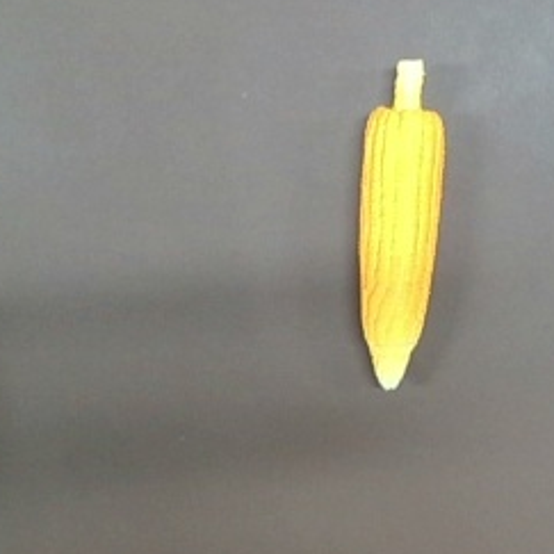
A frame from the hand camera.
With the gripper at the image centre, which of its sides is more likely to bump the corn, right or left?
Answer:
right
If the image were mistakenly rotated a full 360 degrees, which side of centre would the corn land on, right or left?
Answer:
right
